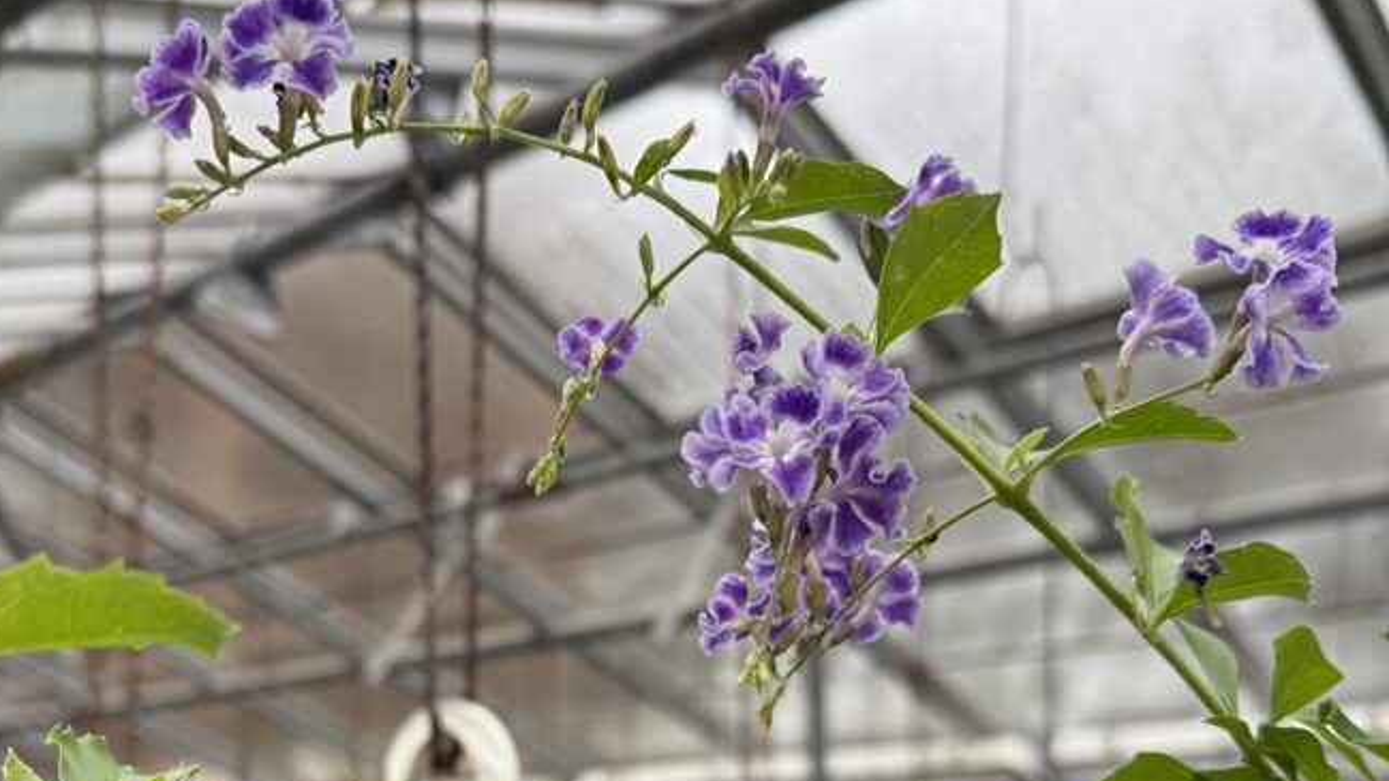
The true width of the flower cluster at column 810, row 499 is four centimetres.
